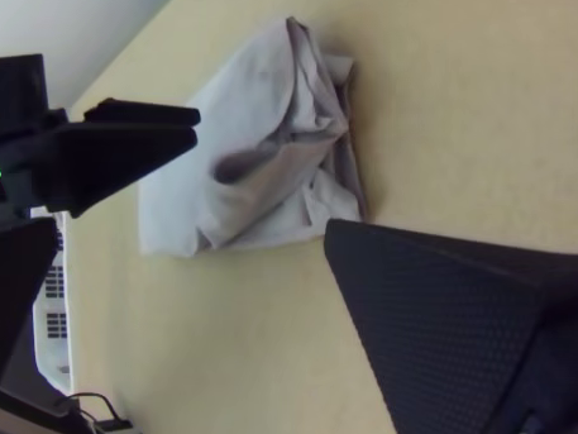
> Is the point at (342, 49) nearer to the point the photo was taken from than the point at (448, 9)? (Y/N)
N
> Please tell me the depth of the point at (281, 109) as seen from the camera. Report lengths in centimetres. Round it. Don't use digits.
thirty-four centimetres
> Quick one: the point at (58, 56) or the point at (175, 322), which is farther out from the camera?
the point at (58, 56)
